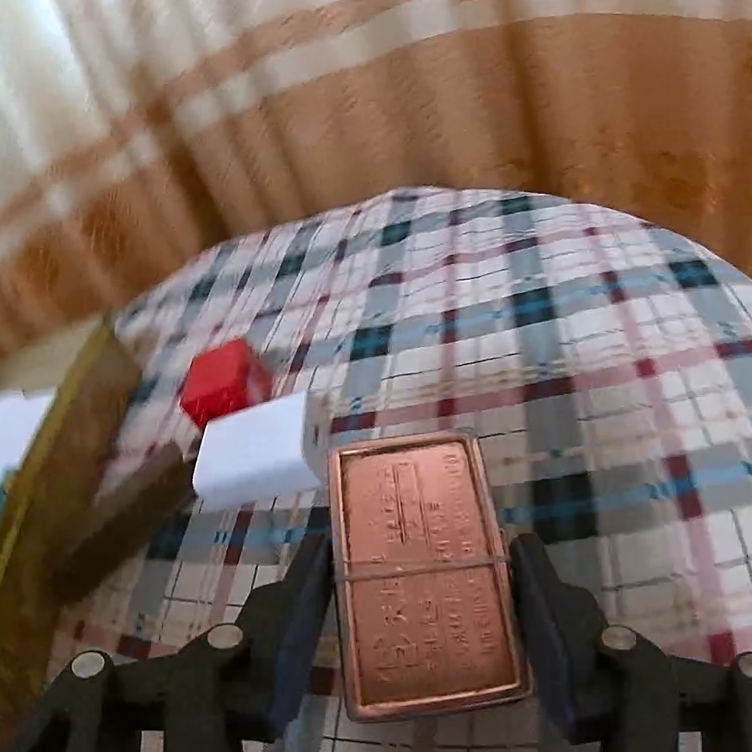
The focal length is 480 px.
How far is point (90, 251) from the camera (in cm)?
43.3
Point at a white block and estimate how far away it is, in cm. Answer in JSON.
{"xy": [263, 452], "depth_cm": 17.3}
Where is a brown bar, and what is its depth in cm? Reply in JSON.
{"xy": [431, 641], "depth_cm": 9.8}
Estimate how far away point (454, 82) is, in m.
0.292
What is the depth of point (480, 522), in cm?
11.5
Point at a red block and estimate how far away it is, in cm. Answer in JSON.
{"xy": [228, 379], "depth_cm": 20.0}
